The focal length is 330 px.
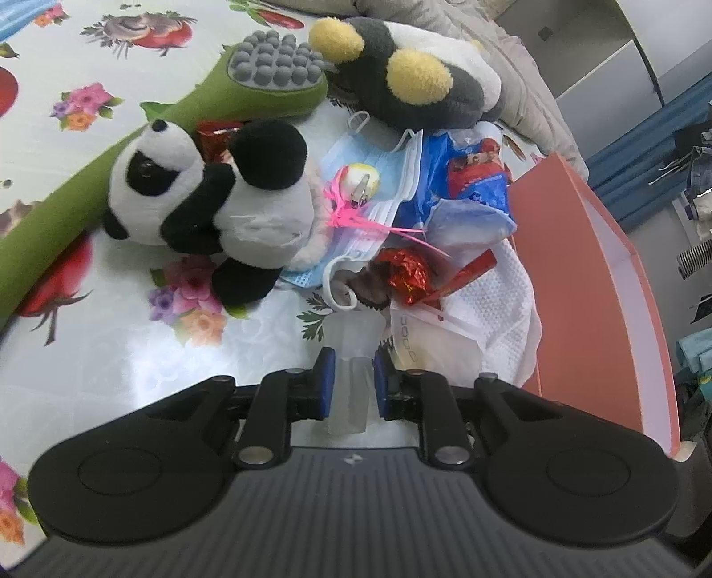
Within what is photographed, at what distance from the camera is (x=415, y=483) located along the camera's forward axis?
0.052 metres

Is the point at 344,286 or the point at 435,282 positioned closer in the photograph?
the point at 344,286

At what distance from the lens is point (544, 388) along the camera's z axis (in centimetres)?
23.7

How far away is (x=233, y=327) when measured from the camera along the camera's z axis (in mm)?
172

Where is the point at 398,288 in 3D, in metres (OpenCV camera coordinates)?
(0.028, 0.007, 0.217)

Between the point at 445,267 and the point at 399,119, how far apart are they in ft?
0.551

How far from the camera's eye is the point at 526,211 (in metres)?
0.318

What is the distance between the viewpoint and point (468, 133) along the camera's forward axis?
280 mm

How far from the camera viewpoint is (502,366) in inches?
8.90

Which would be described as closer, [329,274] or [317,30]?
[329,274]

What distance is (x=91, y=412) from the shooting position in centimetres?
11.0

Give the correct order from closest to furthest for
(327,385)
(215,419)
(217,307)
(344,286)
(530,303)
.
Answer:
(215,419) → (327,385) → (217,307) → (344,286) → (530,303)

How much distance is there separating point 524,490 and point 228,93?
261mm

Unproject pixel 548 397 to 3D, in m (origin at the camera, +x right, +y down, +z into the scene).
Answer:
(0.161, 0.099, 0.231)

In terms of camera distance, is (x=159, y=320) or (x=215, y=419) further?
(x=159, y=320)

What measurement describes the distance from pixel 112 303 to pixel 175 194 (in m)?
0.069

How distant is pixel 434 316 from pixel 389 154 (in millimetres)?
163

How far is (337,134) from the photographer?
0.288 meters

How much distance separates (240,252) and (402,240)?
11.0 centimetres

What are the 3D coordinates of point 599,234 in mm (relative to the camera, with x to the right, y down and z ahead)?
(361, -66, 392)

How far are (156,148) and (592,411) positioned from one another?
0.316 m

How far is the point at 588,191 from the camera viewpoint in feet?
1.101

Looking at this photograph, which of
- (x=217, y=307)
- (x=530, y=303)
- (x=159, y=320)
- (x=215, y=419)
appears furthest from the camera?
(x=530, y=303)
